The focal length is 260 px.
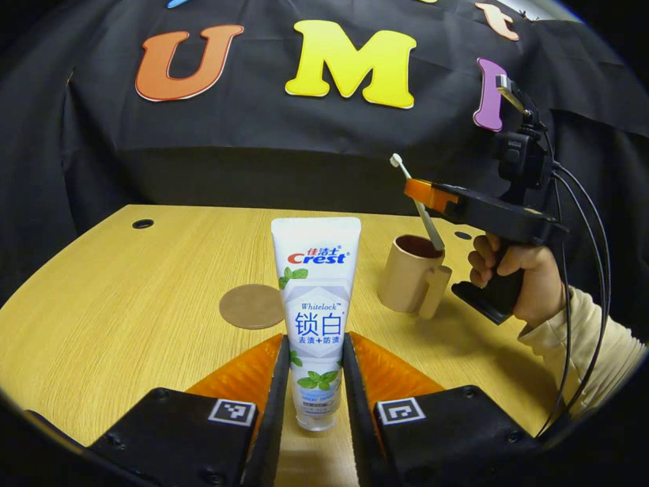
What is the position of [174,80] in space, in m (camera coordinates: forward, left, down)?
(0.421, 0.377, -0.464)

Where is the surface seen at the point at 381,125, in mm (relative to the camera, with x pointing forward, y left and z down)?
(599, -155, -358)

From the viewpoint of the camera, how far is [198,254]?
1.295 ft

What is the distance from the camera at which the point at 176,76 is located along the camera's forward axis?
1.371 feet

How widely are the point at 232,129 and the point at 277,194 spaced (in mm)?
226

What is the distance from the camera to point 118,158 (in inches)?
18.26

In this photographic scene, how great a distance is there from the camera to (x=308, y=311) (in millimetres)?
114

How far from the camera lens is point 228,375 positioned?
9.2 centimetres

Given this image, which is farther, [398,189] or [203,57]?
[398,189]

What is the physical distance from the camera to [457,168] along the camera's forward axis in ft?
2.200

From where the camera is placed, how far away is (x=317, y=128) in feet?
1.877

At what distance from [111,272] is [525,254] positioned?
0.535 m

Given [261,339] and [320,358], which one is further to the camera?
[261,339]

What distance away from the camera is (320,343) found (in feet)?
0.393

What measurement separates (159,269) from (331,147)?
50.4cm

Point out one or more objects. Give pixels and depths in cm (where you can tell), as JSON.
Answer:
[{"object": "cream sleeve", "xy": [594, 335]}, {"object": "round brown coaster", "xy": [250, 305], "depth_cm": 30.3}, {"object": "white toothbrush", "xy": [433, 232]}, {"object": "wooden desk", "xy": [132, 301], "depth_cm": 25.8}, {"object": "tan cup", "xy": [410, 273], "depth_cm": 28.9}, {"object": "white toothpaste tube", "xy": [315, 292], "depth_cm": 11.1}]

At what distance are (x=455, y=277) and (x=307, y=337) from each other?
0.391 meters

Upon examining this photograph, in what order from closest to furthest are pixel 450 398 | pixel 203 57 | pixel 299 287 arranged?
pixel 450 398 → pixel 299 287 → pixel 203 57
